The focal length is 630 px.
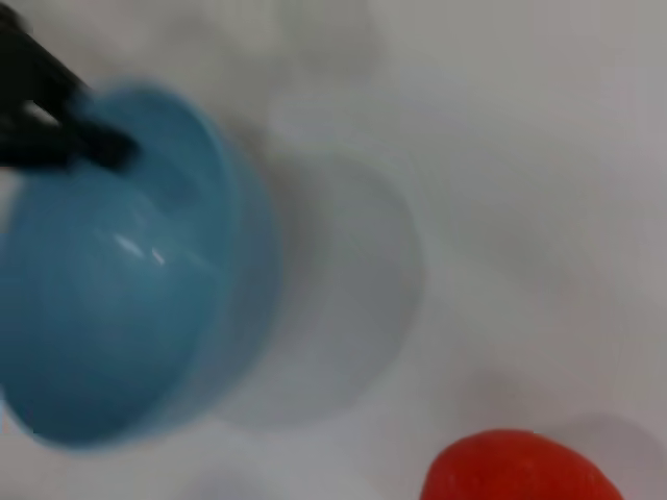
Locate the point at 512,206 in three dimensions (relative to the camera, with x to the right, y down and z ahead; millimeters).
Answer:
(81, -21, 299)

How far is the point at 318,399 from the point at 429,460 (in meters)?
0.060

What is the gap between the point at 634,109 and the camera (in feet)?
0.967

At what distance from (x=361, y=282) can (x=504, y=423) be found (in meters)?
0.094

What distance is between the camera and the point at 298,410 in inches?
11.78

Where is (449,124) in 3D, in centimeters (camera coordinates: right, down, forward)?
(5.6, -6.5, 32.3)

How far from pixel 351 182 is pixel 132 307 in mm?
127

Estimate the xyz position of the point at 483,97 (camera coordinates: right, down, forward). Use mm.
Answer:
(72, -78, 322)

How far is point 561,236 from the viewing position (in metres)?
0.287

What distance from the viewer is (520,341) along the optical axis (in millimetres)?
277

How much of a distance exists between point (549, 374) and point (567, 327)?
22mm

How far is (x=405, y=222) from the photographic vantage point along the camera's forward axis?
315 mm

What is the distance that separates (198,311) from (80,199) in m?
0.078

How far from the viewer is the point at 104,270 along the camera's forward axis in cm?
31.0

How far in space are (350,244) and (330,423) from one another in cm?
8.9

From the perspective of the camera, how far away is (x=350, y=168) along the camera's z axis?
1.100ft

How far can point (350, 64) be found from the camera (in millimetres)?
355

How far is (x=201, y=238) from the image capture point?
311 millimetres
